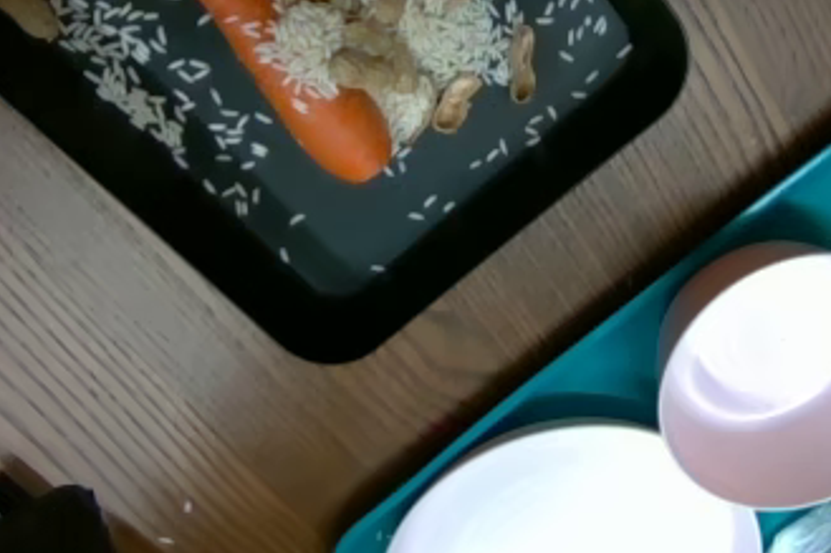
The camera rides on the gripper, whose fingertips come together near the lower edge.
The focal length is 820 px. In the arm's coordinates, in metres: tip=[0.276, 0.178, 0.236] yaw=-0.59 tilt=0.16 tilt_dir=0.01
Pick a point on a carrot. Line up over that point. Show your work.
Carrot: at (337, 127)
Spot straight below the gripper: (416, 110)
Gap right in the picture: about -0.029 m
Gap up in the picture: about -0.001 m
Picture right, in the arm's axes = (cos(yaw), sin(yaw)) = (cos(-0.59), sin(-0.59)) = (0.831, -0.556)
Picture up, in the arm's axes = (-sin(yaw), cos(yaw)) = (0.556, 0.831)
Move = gap right * picture right + gap up * picture up = -0.029 * (0.831, -0.556) + (-0.001) * (0.556, 0.831) = (-0.025, 0.015) m
Goal = tip + move = (0.276, 0.178) + (-0.025, 0.015) = (0.251, 0.193) m
Distance to move = sqrt((-0.025)^2 + 0.015^2) = 0.029 m
Already lined up (within 0.02 m)? 0.029 >= 0.02, so no
